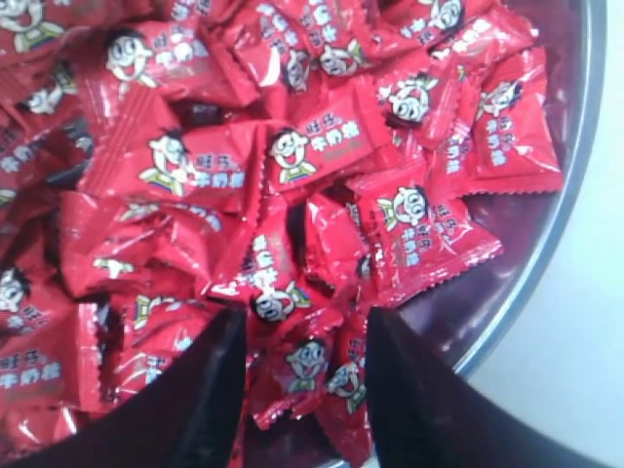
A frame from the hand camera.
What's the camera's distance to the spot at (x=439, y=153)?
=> ~6.3 inches.
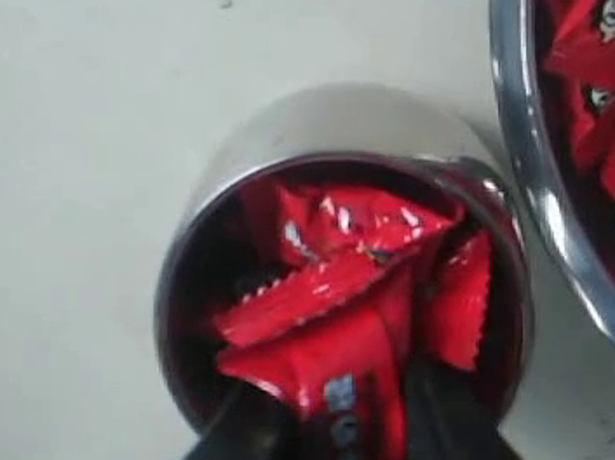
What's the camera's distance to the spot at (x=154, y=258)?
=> ~9.4 inches.
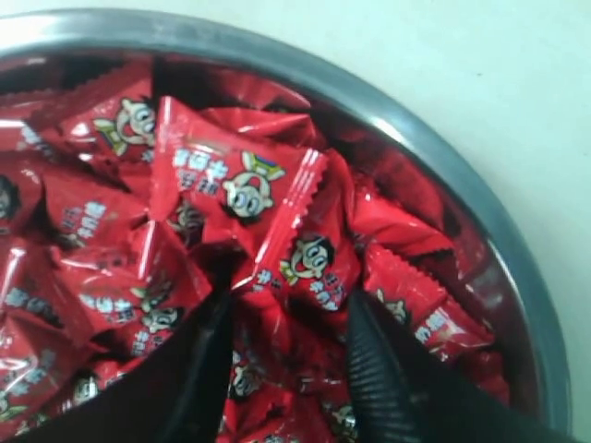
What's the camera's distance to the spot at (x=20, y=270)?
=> ~4.6 inches.
